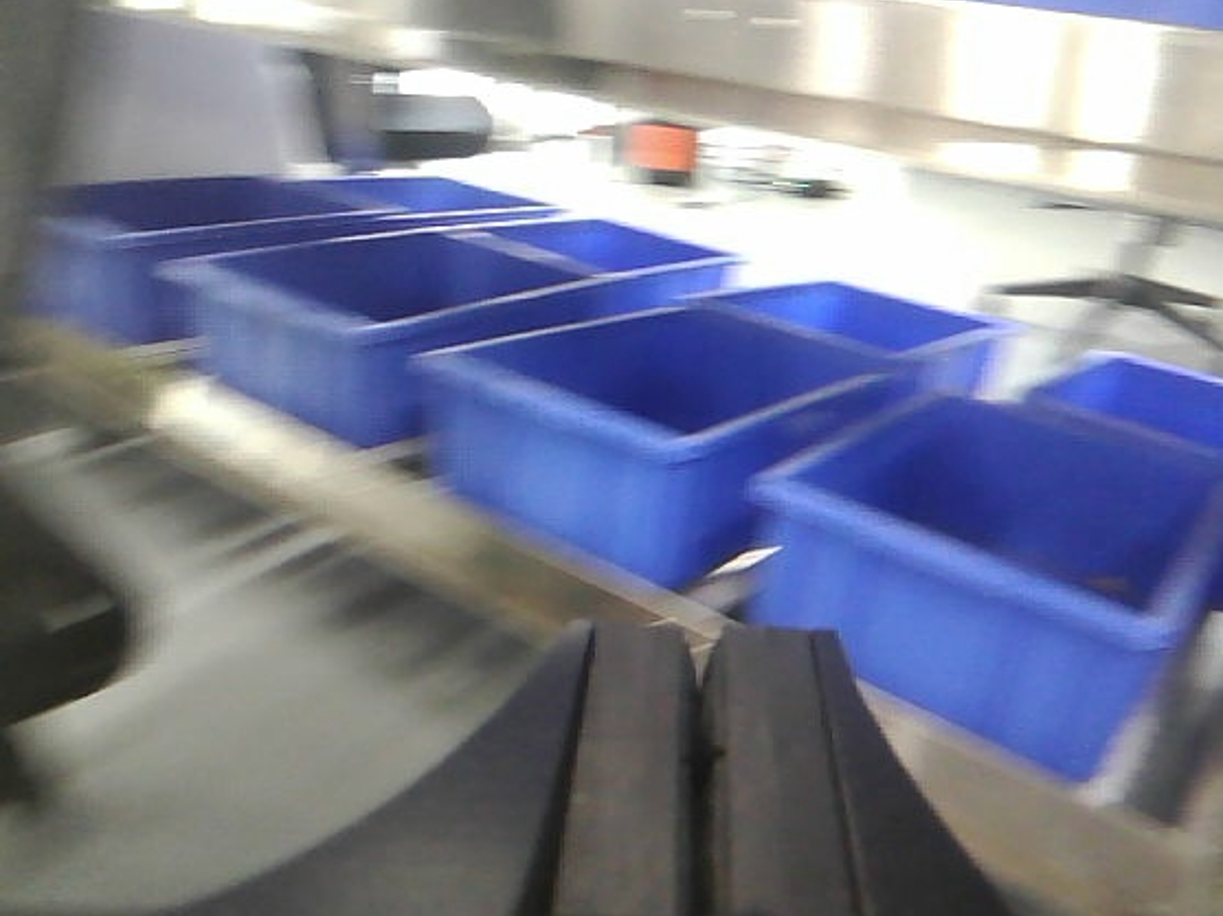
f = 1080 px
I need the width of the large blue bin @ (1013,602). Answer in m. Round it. 0.37 m.
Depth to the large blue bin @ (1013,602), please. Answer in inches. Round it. 33 in.
